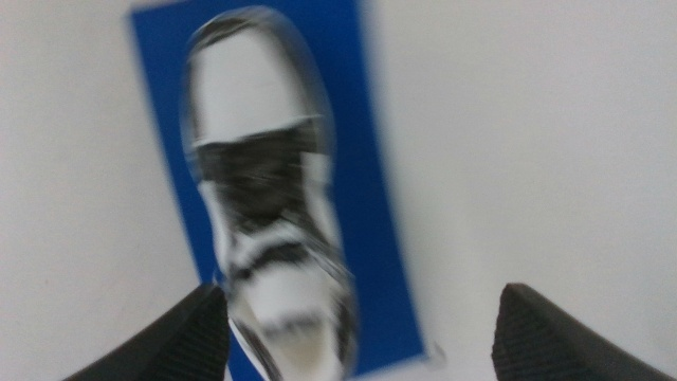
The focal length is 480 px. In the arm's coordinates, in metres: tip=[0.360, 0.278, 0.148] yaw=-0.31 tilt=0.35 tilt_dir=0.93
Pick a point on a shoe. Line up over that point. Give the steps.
Shoe: at (264, 201)
Going straight down, the gripper lands at: (337, 268)
Gap right in the picture ≈ -0.027 m
Gap up in the picture ≈ 0.026 m
Picture right, in the arm's axes = (cos(yaw), sin(yaw)) = (cos(-0.31), sin(-0.31)) = (0.952, -0.305)
Picture up, in the arm's axes = (-sin(yaw), cos(yaw)) = (0.305, 0.952)
Move = gap right × picture right + gap up × picture up = -0.027 × (0.952, -0.305) + 0.026 × (0.305, 0.952) = (-0.018, 0.033) m
Target = tip + move = (0.360, 0.278) + (-0.018, 0.033) = (0.342, 0.311) m
Distance to move = √((-0.018)² + 0.033²) = 0.038 m
Lined up before the move (within 0.02 m)? 0.038 ≥ 0.02, so no
